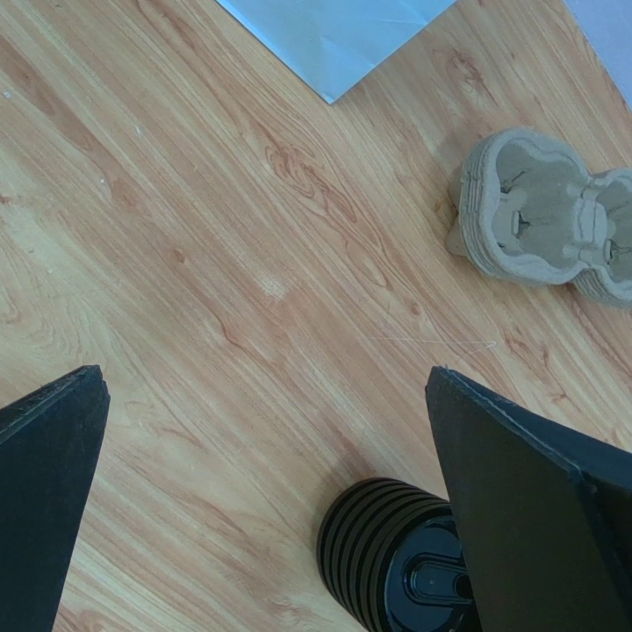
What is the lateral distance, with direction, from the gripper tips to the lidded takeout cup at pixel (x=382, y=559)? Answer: 0.061 m to the right or so.
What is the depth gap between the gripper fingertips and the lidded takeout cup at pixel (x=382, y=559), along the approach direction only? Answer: About 0.010 m along the axis.
